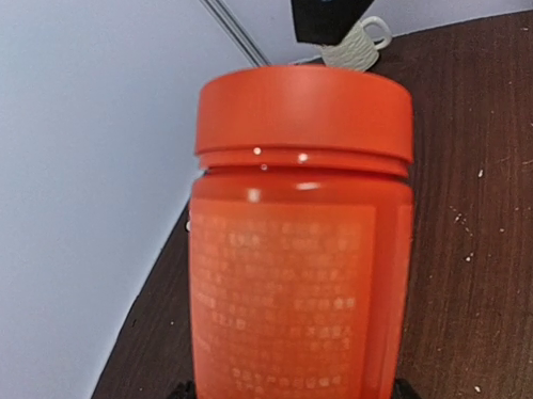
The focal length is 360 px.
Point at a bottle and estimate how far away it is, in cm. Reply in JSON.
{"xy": [298, 267], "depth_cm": 6.2}
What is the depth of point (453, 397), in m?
0.244
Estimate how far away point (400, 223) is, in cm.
6.8
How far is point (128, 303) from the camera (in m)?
0.605
